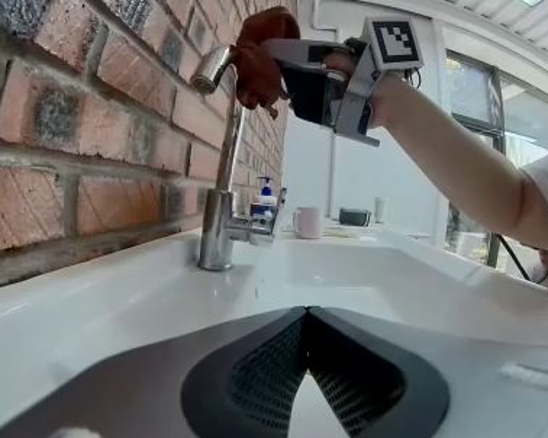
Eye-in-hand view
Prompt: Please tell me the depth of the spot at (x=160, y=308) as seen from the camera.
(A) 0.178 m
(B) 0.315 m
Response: (A) 0.178 m

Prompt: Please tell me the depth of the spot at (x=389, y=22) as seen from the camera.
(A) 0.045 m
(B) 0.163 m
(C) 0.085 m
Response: (B) 0.163 m

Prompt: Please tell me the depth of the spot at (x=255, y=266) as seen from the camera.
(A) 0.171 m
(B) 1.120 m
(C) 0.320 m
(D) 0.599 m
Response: (C) 0.320 m

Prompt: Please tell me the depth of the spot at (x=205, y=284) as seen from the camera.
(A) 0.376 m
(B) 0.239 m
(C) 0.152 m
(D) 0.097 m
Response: (B) 0.239 m

